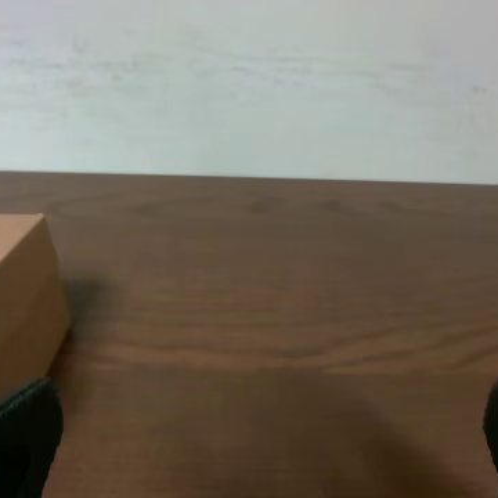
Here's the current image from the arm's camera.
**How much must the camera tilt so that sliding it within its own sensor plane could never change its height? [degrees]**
58

